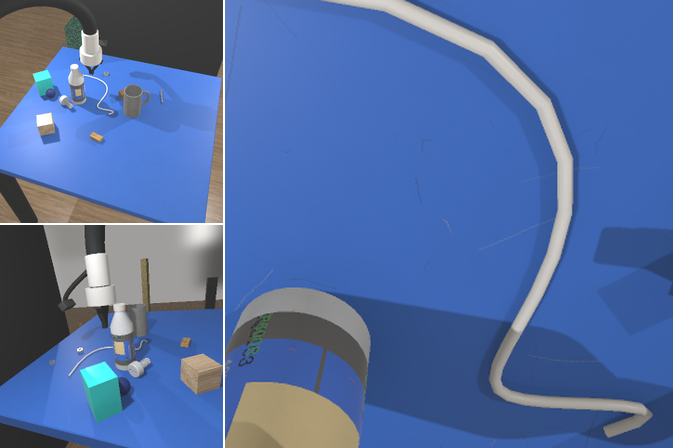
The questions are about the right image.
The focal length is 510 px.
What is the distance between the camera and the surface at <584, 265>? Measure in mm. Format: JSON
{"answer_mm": 205}

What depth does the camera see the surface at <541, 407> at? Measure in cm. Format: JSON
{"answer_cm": 24.9}

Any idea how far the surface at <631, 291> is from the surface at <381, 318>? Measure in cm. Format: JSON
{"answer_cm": 10.2}

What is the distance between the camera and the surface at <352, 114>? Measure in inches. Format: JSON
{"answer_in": 6.6}

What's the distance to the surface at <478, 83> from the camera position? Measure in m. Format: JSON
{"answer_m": 0.164}

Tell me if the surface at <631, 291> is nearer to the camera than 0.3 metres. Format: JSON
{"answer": true}

